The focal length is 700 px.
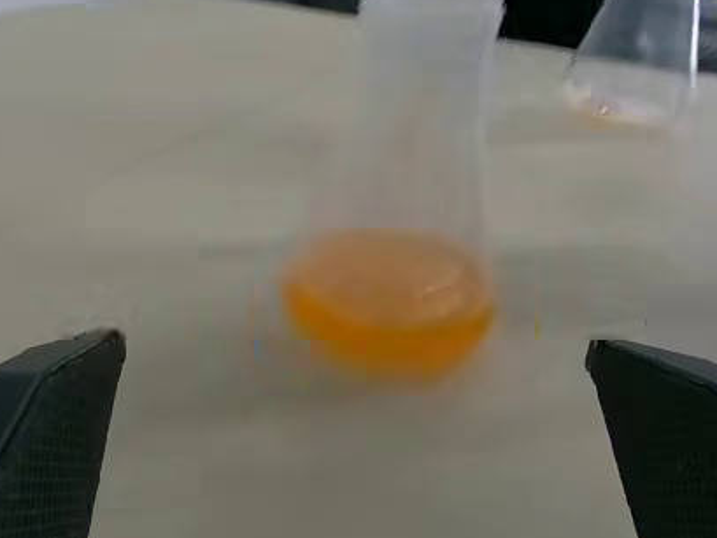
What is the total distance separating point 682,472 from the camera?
0.079m

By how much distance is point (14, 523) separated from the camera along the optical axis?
0.201 feet

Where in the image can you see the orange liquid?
(390, 300)

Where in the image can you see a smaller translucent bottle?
(635,23)

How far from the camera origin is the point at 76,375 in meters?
0.080

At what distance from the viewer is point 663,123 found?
0.544 metres

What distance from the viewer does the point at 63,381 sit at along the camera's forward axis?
0.246 ft

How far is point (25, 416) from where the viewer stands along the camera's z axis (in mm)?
65

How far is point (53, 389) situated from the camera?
72 mm

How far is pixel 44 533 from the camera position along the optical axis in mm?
67
